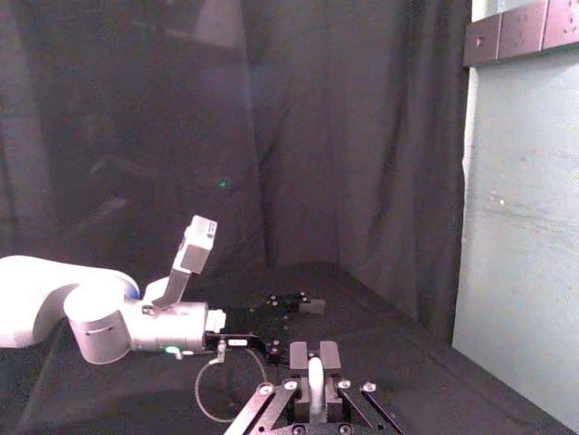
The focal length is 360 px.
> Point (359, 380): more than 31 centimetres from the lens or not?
yep
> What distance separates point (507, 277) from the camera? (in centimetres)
80.6
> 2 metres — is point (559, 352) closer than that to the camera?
yep
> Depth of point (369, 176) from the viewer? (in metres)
0.896
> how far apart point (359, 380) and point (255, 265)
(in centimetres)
46.8
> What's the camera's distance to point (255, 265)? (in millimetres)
921
